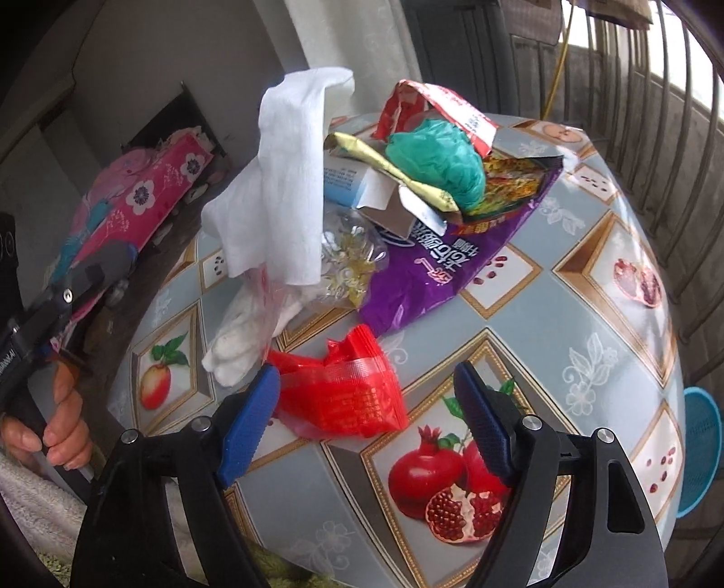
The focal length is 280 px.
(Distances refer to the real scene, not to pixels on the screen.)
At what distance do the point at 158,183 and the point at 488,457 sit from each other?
7.556ft

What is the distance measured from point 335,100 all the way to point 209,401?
24.7cm

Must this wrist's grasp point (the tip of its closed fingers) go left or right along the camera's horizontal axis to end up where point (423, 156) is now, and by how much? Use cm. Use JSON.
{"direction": "right", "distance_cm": 3.6}

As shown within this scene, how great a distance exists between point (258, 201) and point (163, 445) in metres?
0.13

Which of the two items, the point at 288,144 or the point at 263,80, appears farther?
the point at 263,80

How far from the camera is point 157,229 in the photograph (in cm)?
164.5

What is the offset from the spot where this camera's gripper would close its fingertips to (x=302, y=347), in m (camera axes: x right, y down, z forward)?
(-0.052, -0.001, 0.076)

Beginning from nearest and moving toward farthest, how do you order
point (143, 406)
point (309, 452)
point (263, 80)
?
point (309, 452)
point (143, 406)
point (263, 80)

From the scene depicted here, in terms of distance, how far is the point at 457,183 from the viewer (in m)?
0.18

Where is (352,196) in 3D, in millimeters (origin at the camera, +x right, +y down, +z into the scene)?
(-12, -71, 181)

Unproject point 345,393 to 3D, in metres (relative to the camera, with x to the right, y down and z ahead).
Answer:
(-0.013, 0.049, 0.140)

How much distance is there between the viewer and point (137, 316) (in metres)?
1.15

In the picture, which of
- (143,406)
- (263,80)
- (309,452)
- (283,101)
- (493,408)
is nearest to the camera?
(493,408)

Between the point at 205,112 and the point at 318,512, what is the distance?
2.51 metres

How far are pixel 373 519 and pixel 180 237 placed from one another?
78.16 inches

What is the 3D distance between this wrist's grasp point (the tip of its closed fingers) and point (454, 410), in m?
0.06

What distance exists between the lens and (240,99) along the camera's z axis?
1.43m

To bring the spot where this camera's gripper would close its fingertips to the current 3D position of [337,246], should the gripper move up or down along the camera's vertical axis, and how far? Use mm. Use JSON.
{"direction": "up", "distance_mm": 74}

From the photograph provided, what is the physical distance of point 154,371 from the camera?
0.763 ft

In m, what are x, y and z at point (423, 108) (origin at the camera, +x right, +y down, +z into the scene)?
(0.060, -0.213, 0.251)

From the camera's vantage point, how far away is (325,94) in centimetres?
12.6

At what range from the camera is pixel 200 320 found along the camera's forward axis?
258 mm

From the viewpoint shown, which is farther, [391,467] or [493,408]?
[391,467]

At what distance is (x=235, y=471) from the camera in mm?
61

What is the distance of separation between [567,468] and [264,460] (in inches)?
6.94

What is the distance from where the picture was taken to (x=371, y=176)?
0.18m
